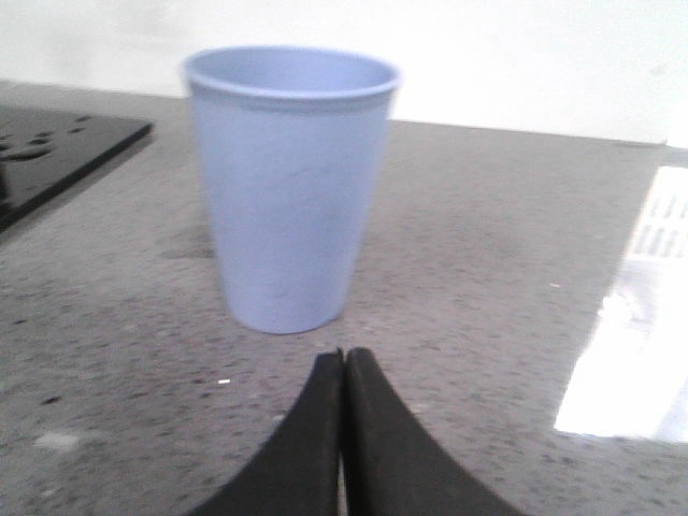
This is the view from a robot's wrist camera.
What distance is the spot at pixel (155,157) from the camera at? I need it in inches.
15.8 inches.

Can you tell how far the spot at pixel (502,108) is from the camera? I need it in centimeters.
Maybe 52.7 centimeters.

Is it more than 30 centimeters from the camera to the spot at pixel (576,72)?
Yes.

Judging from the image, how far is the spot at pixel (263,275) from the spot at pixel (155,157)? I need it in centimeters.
It comes to 24.3 centimeters.

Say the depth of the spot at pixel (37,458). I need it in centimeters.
I'd say 16.9 centimeters.

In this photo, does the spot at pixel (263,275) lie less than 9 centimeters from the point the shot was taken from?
No.

